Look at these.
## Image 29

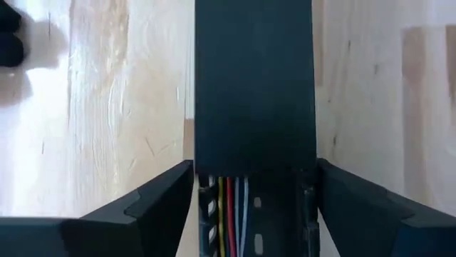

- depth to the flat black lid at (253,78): 9.5 centimeters
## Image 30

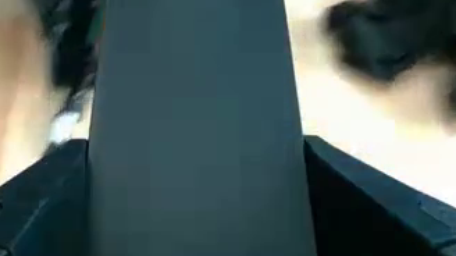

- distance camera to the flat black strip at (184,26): 10.5 centimeters
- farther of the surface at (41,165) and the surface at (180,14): the surface at (180,14)
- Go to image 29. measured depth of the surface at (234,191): 9.8 centimeters
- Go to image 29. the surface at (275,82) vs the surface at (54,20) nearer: the surface at (275,82)
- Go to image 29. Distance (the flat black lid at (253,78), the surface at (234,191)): 4.8 centimeters
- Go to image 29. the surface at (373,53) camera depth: 14.4 centimeters
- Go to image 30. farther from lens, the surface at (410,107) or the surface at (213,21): the surface at (410,107)
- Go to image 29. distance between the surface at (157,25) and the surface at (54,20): 8.7 centimeters
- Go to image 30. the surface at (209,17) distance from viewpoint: 10.6 centimeters
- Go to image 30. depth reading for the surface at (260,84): 10.0 centimeters
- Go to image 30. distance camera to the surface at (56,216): 7.2 centimeters
